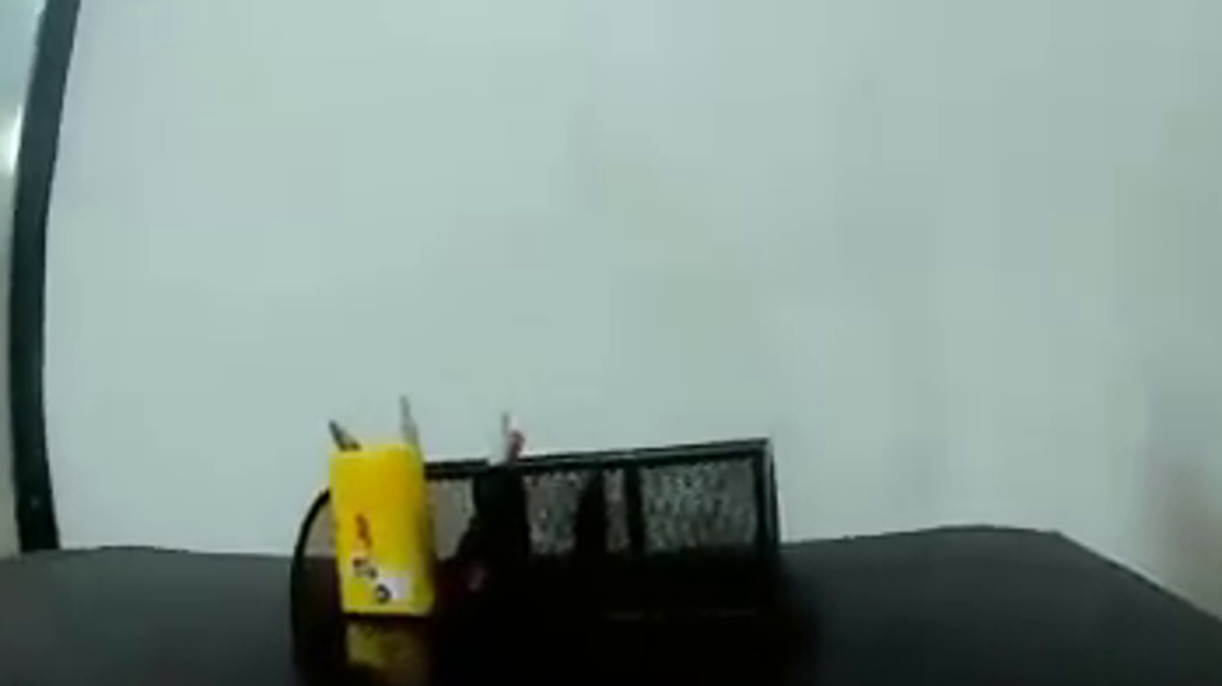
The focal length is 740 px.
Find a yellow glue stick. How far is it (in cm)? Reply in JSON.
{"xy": [383, 533], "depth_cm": 34.1}
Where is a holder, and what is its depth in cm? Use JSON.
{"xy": [603, 526], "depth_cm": 38.3}
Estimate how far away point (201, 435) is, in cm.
78.6
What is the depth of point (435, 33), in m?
0.683
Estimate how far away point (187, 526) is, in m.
0.800
